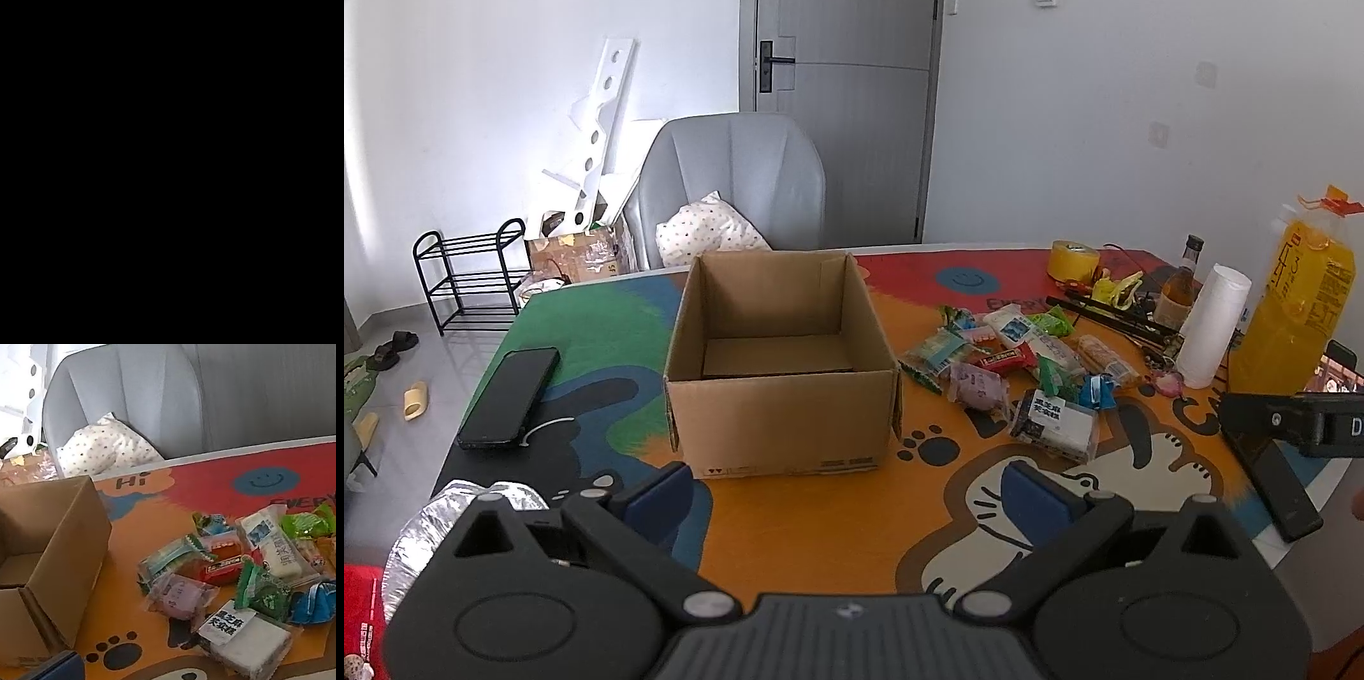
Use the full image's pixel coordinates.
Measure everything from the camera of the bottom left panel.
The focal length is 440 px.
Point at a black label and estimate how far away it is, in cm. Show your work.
Pixel: (245, 636)
Edges: (211, 614), (279, 664)
Size in the image = √((279 - 211)² + (664 - 614)²) = 84 px
True size ≈ 7.1 cm
Depth = focal length · true size / size in the image = 440 · 7.1 / 84 = 37.2 cm
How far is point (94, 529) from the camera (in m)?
0.47
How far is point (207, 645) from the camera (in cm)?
35.5
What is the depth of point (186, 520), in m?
0.57
